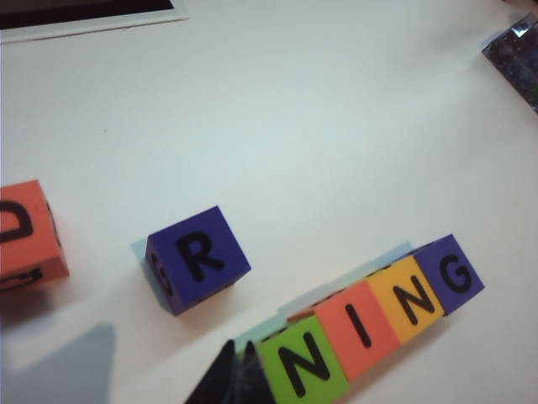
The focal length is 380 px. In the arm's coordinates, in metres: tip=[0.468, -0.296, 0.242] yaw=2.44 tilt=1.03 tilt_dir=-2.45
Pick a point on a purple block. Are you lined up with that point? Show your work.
Purple block: at (195, 256)
Going straight down, the gripper lands at: (178, 390)
Error right in the picture ~ -0.004 m
Error up in the picture ~ 0.076 m
Picture right, in the arm's axes = (cos(yaw), sin(yaw)) = (cos(2.44), sin(2.44)) = (-0.764, 0.645)
Picture up, in the arm's axes = (-sin(yaw), cos(yaw)) = (-0.645, -0.764)
Move = error right * picture right + error up * picture up = -0.004 * (-0.764, 0.645) + 0.076 * (-0.645, -0.764) = (-0.046, -0.061) m
Goal = tip + move = (0.468, -0.296) + (-0.046, -0.061) = (0.422, -0.357) m
Distance to move = sqrt((-0.046)**2 + (-0.061)**2) = 0.076 m
Lined up (within 0.02 m)? 0.076 >= 0.02, so no
